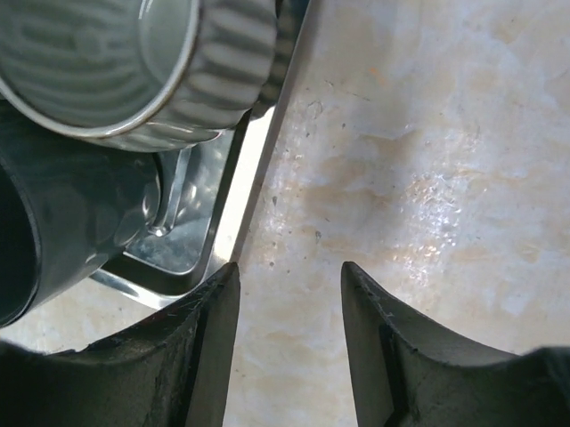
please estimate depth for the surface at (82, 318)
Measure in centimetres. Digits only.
26.5
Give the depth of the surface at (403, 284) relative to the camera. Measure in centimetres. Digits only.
20.1
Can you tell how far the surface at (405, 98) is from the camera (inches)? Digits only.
6.9
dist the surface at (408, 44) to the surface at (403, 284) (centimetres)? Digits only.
11.8
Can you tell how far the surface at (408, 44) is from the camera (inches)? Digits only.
6.7
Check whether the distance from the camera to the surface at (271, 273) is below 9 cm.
no
